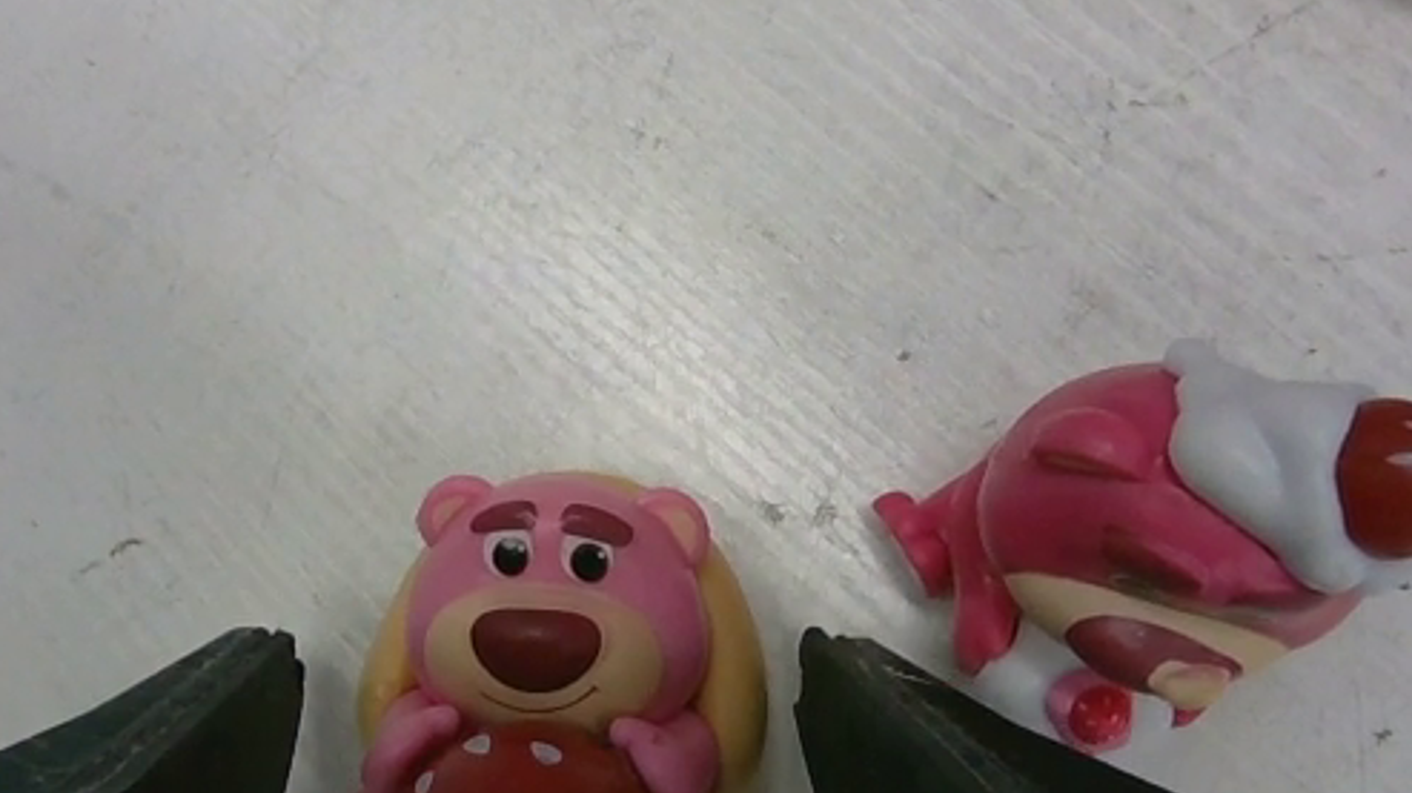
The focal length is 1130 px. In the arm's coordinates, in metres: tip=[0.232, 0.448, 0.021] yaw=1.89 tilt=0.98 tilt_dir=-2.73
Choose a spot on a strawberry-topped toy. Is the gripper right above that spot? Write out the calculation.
Strawberry-topped toy: at (562, 682)
Spot straight below the gripper: (530, 613)
Gap right in the image ≈ 0.007 m
Gap up in the image ≈ -0.007 m
Image right, in the arm's axes = (cos(yaw), sin(yaw)) = (cos(1.89), sin(1.89)) = (-0.314, 0.949)
Image up, in the arm's axes = (-sin(yaw), cos(yaw)) = (-0.949, -0.314)
Move = gap right × image right + gap up × image up = 0.007 × (-0.314, 0.949) + (-0.007) × (-0.949, -0.314) = (0.004, 0.009) m
Goal = tip + move = (0.232, 0.448) + (0.004, 0.009) = (0.236, 0.457) m
Distance to move = √(0.004² + 0.009²) = 0.010 m
Lined up (within 0.02 m)? 0.010 < 0.02, so yes
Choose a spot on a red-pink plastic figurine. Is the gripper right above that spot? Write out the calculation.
Red-pink plastic figurine: at (1178, 519)
Spot straight below the gripper: (530, 613)
Gap right in the image ≈ 0.065 m
Gap up in the image ≈ 0.009 m
Image right, in the arm's axes = (cos(yaw), sin(yaw)) = (cos(1.89), sin(1.89)) = (-0.314, 0.949)
Image up, in the arm's axes = (-sin(yaw), cos(yaw)) = (-0.949, -0.314)
Move = gap right × image right + gap up × image up = 0.065 × (-0.314, 0.949) + 0.009 × (-0.949, -0.314) = (-0.029, 0.059) m
Goal = tip + move = (0.232, 0.448) + (-0.029, 0.059) = (0.203, 0.507) m
Distance to move = √((-0.029)² + 0.059²) = 0.066 m
Lined up (within 0.02 m)? 0.066 ≥ 0.02, so no
